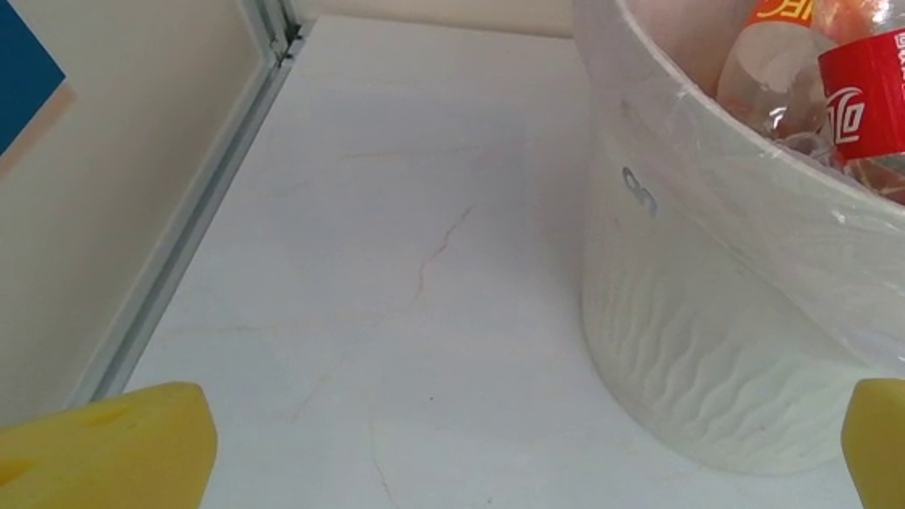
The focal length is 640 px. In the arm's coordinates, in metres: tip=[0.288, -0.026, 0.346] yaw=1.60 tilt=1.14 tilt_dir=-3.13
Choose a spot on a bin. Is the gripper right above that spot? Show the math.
Bin: at (752, 283)
Spot straight below the gripper: below the image
Error right in the image ≈ 0.080 m
Error up in the image ≈ 0.076 m
Image right, in the arm's axes = (cos(yaw), sin(yaw)) = (cos(1.60), sin(1.60)) = (-0.029, 1.000)
Image up, in the arm's axes = (-sin(yaw), cos(yaw)) = (-1.000, -0.029)
Move = error right * image right + error up * image up = 0.080 * (-0.029, 1.000) + 0.076 * (-1.000, -0.029) = (-0.078, 0.078) m
Goal = tip + move = (0.288, -0.026) + (-0.078, 0.078) = (0.210, 0.052) m
Distance to move = sqrt((-0.078)^2 + 0.078^2) = 0.110 m
Lined up (within 0.02 m)? 0.110 >= 0.02, so no
